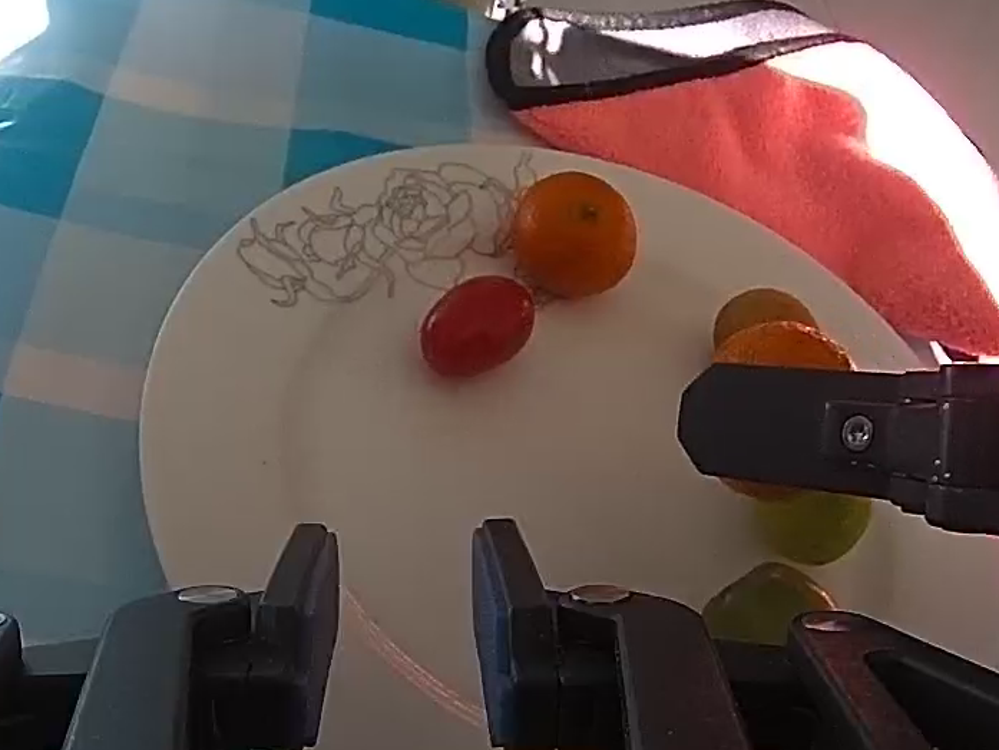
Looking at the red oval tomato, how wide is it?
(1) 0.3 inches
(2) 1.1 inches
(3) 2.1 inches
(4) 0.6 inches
2
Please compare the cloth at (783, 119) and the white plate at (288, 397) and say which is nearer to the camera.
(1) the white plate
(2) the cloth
1
